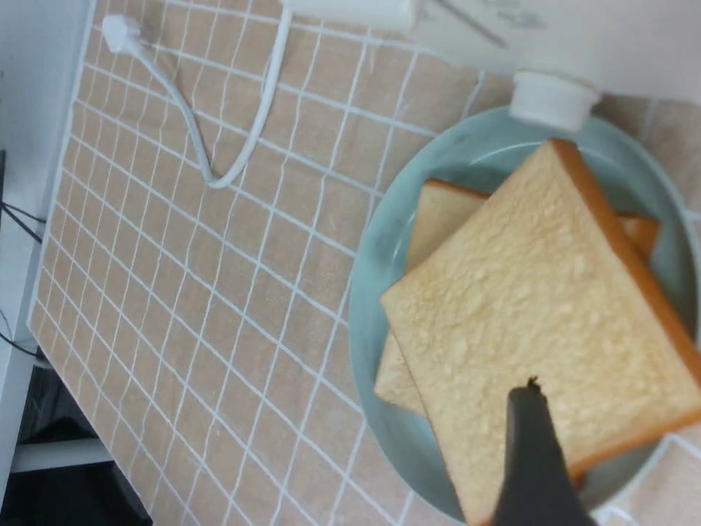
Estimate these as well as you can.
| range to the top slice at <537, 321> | 9.9 inches. |
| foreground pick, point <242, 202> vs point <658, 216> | Point <658, 216>. |
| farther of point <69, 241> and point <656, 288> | Point <69, 241>. |
